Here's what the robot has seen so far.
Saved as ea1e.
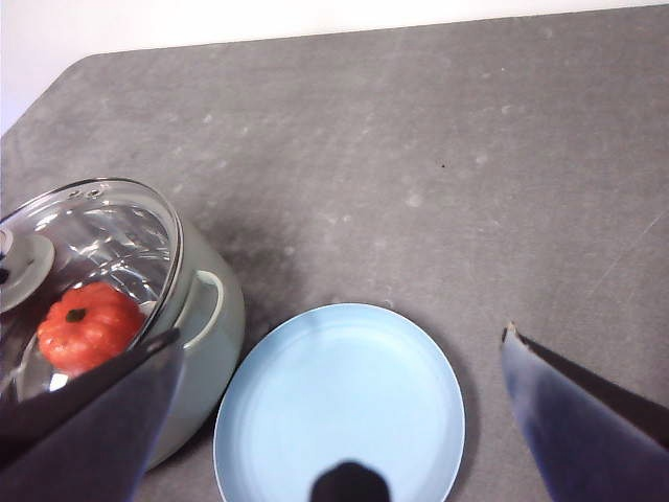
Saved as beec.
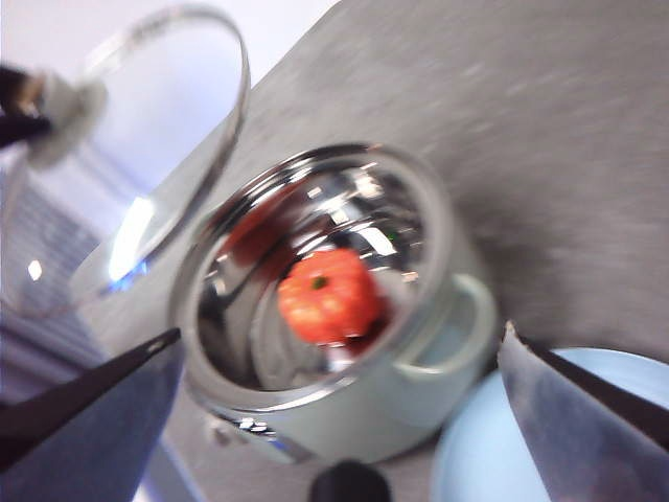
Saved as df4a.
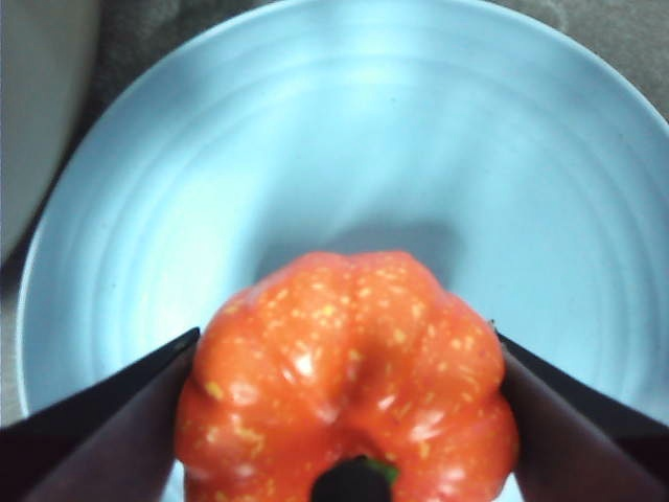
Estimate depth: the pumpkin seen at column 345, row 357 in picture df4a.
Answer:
approx. 91 mm
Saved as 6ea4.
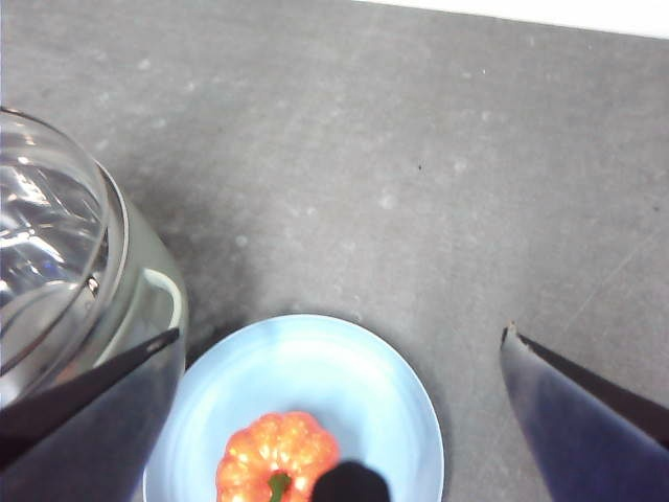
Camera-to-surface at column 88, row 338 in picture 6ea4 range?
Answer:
approx. 247 mm
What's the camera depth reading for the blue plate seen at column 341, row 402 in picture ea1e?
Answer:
approx. 395 mm
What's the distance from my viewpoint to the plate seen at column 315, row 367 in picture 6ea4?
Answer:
approx. 367 mm
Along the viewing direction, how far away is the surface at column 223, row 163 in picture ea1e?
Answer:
approx. 626 mm
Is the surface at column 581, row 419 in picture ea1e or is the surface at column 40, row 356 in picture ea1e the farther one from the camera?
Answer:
the surface at column 40, row 356 in picture ea1e
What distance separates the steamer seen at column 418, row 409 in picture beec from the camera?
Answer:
approx. 316 mm
